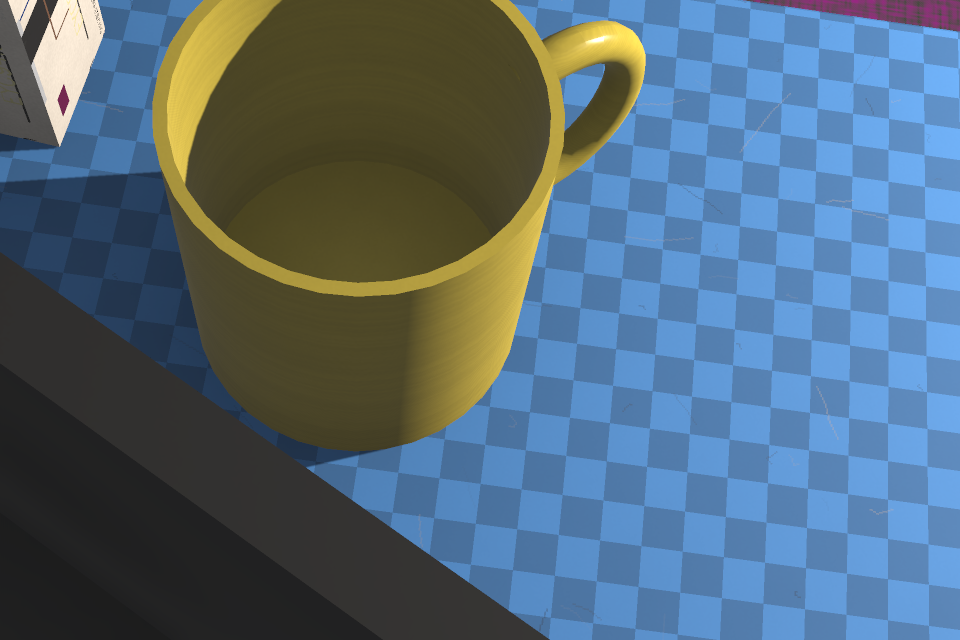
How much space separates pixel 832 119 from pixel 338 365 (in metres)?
0.183

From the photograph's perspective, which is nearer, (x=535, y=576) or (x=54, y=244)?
(x=535, y=576)

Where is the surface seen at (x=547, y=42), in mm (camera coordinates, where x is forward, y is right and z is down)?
(334, 15, -63)

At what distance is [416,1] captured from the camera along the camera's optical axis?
33.8cm

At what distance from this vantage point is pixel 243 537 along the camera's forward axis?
0.195 metres

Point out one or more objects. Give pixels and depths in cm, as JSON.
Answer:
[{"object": "mug", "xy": [370, 196], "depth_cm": 40.4}]

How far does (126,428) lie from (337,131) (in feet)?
0.669

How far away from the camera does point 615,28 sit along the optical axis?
34.1 centimetres

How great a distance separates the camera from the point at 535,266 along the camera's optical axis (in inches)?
15.90

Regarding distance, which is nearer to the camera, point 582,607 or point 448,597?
point 448,597

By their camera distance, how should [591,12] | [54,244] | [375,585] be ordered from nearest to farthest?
[375,585]
[54,244]
[591,12]

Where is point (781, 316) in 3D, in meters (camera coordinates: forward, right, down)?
(0.404, 0.082, -0.001)

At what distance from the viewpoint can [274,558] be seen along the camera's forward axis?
19.4cm

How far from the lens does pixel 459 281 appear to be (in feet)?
0.978

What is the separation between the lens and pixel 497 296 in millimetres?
323

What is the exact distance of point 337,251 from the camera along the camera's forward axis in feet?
1.300

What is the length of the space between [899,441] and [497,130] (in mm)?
136

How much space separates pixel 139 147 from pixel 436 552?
140mm
